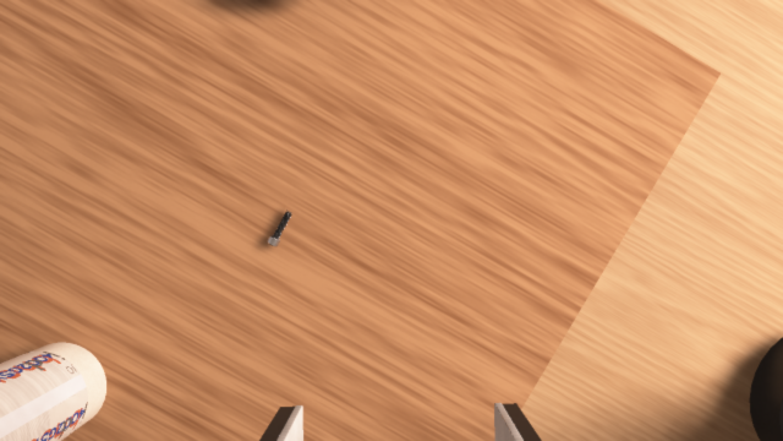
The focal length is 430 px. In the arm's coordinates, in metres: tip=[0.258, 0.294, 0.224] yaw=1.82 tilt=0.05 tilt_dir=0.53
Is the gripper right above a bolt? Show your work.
Bolt: pixel (279, 229)
Going straight down, the gripper lands at: (393, 309)
Error right in the image ≈ -0.061 m
Error up in the image ≈ 0.047 m
Image right, in the arm's axes = (cos(yaw), sin(yaw)) = (cos(1.82), sin(1.82)) = (-0.247, 0.969)
Image up, in the arm's axes = (-sin(yaw), cos(yaw)) = (-0.969, -0.247)
Move = error right * image right + error up * image up = -0.061 * (-0.247, 0.969) + 0.047 * (-0.969, -0.247) = (-0.030, -0.071) m
New position = tip + move = (0.258, 0.294) + (-0.030, -0.071) = (0.228, 0.223) m
Length of the move = sqrt((-0.030)^2 + (-0.071)^2) = 0.077 m
Lined up (within 0.02 m)? 0.077 >= 0.02, so no
